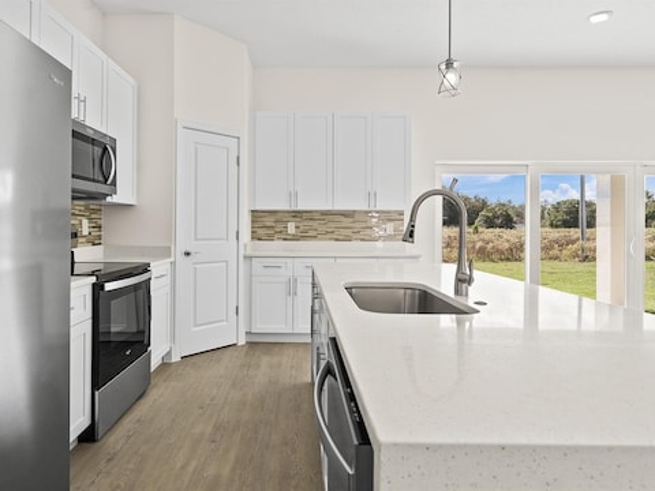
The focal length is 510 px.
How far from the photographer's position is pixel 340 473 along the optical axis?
856 mm

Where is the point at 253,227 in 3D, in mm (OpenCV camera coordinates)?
(-761, -188, 5117)

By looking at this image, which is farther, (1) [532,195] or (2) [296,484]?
(1) [532,195]

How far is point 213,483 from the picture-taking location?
2.08 meters

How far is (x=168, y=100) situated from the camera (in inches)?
156

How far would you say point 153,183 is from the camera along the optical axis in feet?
13.0

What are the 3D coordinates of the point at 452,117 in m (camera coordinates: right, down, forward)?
(1.28, -1.31, 5.31)

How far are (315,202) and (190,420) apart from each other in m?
2.69

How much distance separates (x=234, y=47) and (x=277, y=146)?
0.98 metres

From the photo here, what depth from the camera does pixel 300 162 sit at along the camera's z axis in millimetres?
4927

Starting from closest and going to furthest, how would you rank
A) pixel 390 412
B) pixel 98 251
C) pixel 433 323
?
pixel 390 412
pixel 433 323
pixel 98 251

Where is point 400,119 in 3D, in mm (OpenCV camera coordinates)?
(701, -1226, 4978)

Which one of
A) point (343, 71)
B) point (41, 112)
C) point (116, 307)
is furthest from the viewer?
point (343, 71)

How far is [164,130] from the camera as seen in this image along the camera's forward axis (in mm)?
3966

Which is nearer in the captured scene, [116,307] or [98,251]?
[116,307]

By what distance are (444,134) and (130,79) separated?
310cm

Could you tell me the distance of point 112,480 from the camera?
2072 mm

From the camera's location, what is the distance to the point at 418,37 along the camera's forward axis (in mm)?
4518

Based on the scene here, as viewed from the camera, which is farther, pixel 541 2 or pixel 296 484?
pixel 541 2

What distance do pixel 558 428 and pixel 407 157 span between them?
4.55 metres

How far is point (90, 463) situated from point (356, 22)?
3.68m

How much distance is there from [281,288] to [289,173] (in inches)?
44.4

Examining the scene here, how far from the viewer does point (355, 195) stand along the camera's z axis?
4973 mm
